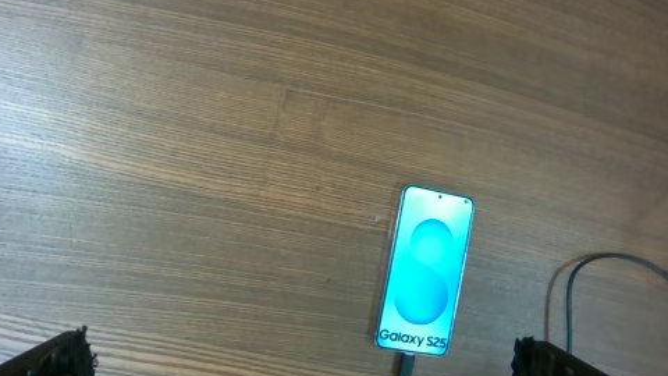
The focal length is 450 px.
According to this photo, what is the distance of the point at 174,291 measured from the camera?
357mm

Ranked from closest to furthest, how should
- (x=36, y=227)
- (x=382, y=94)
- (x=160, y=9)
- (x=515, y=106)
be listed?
(x=36, y=227), (x=160, y=9), (x=382, y=94), (x=515, y=106)

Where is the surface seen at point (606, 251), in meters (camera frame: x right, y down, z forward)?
(0.272, 0.064, 0.461)

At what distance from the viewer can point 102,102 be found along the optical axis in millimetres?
348

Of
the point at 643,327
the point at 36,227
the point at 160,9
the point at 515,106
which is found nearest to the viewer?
the point at 36,227

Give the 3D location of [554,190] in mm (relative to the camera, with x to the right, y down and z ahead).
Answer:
(214, 2, 448)

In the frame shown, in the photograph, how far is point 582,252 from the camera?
45.4 centimetres

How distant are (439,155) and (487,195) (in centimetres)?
6.2

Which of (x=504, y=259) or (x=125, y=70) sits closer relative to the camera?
(x=125, y=70)

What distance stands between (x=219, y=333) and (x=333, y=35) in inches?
10.69

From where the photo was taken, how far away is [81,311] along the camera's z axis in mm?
339

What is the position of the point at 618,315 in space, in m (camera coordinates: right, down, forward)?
(0.287, 0.129, 0.463)

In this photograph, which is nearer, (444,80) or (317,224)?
(317,224)

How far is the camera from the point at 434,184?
0.416 m

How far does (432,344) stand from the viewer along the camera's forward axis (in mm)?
401

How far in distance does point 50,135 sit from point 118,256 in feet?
0.352

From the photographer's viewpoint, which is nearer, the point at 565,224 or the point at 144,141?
the point at 144,141

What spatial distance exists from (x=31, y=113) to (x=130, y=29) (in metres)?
0.100

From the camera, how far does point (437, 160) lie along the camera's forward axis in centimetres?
41.8

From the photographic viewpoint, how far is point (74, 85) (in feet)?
1.127

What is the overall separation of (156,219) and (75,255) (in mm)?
67

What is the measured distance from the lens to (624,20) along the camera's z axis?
1.557 feet

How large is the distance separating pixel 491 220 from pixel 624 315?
0.179 meters
